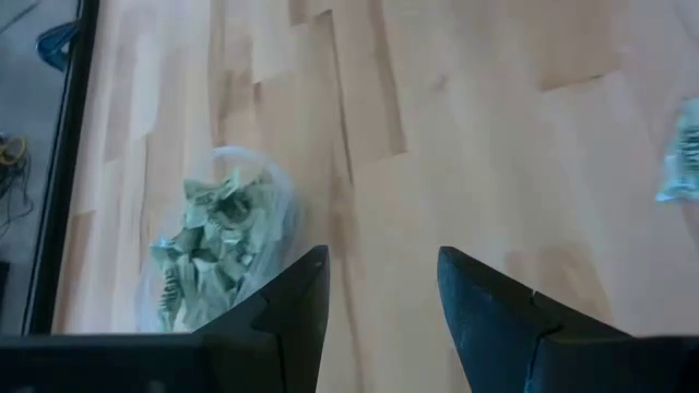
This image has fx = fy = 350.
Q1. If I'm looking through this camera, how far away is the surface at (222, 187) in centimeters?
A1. Approximately 25.4 centimeters.

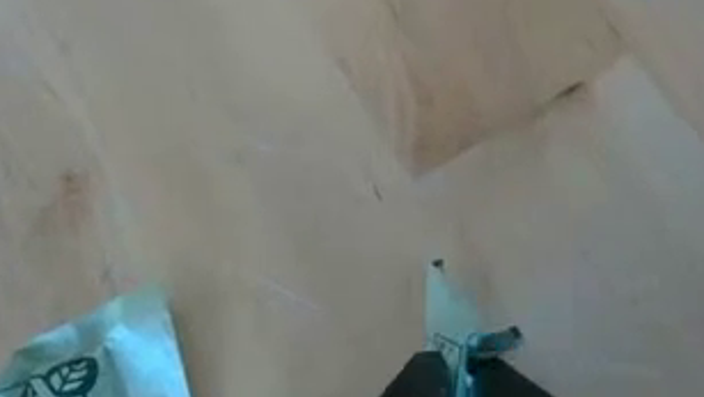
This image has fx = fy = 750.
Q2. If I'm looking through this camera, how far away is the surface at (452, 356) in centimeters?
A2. Approximately 11.2 centimeters.

